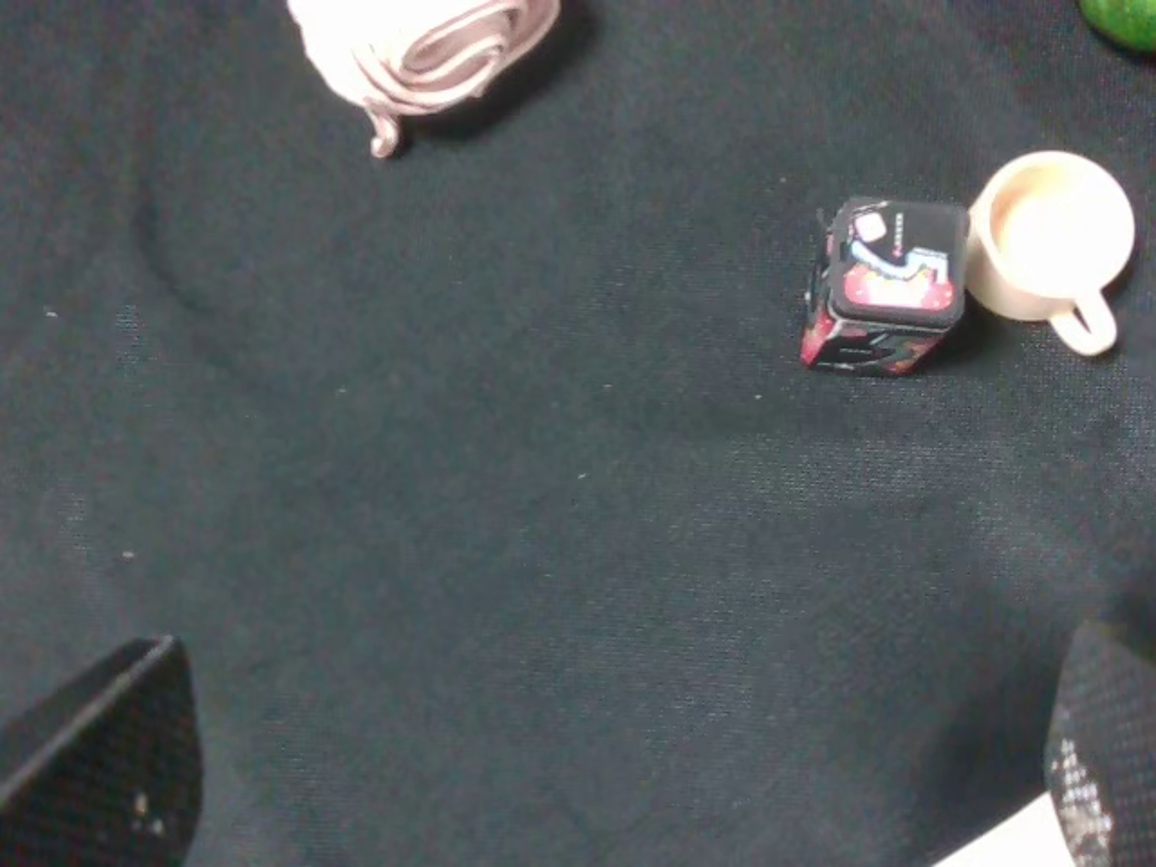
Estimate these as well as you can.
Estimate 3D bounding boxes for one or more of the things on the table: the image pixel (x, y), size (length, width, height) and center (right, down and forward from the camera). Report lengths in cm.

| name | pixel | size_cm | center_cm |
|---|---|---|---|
| black patterned box | [887, 277] | [4.5, 4.4, 7.5] | [10.4, -4.7, 39.2] |

